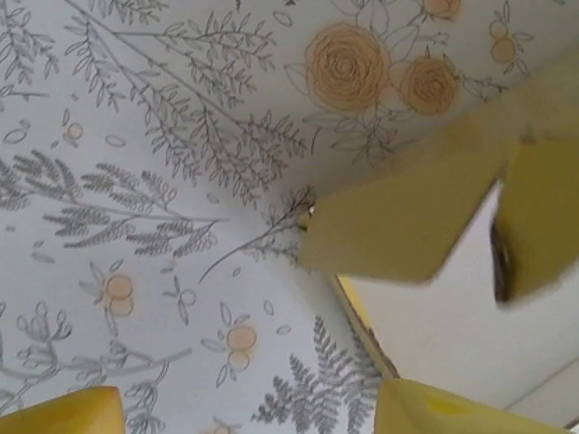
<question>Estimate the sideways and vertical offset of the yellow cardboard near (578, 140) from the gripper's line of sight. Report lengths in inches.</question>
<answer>1.7 inches to the right and 1.9 inches up.</answer>
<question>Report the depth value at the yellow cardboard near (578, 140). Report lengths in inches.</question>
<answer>2.9 inches.</answer>
